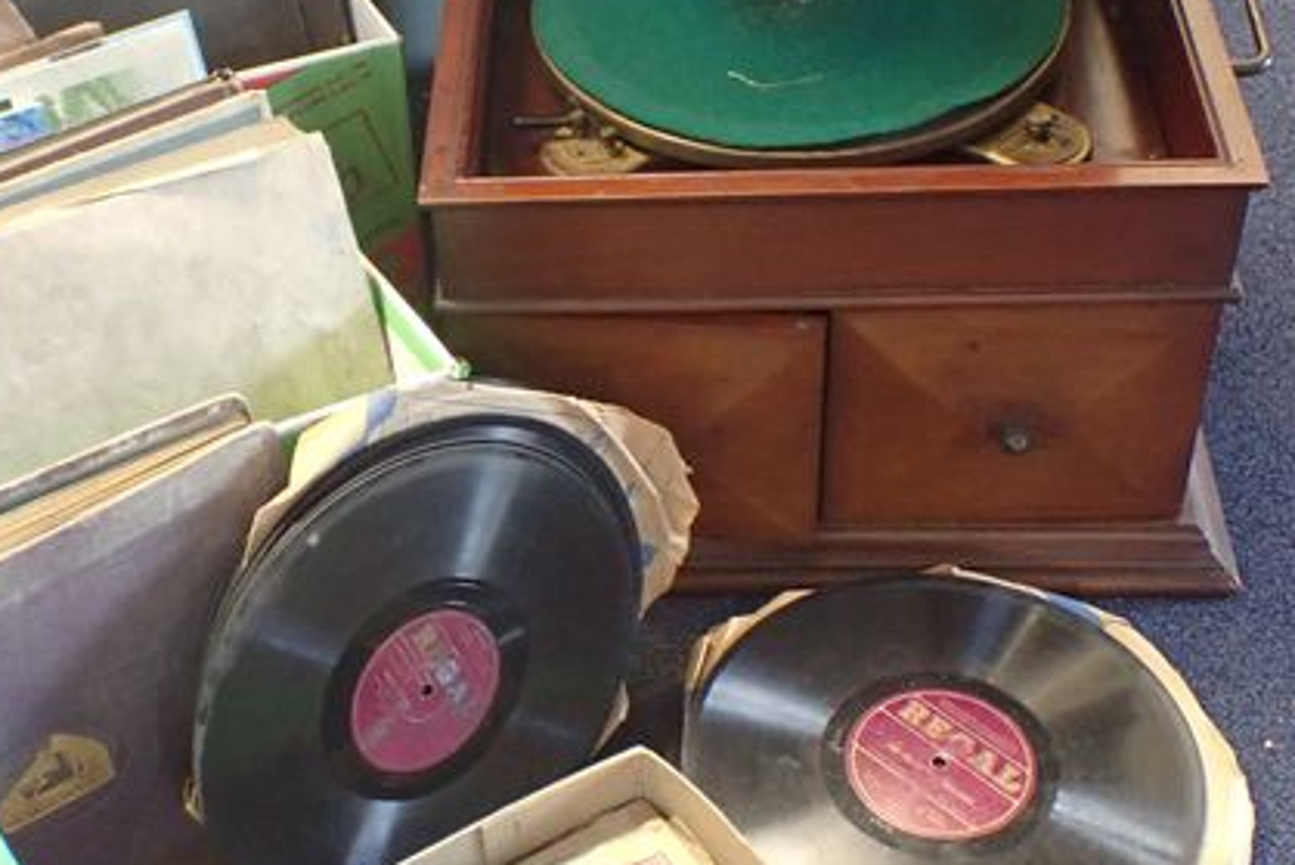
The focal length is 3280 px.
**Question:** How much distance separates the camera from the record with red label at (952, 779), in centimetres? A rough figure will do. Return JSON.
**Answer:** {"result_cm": 146}

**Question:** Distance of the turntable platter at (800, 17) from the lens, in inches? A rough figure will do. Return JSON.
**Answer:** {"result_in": 61}

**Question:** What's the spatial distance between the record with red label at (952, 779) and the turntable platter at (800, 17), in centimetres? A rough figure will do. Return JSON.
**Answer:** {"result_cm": 37}

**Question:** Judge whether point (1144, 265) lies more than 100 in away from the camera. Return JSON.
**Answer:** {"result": false}

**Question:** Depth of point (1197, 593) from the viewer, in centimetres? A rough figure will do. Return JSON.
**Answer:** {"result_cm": 158}

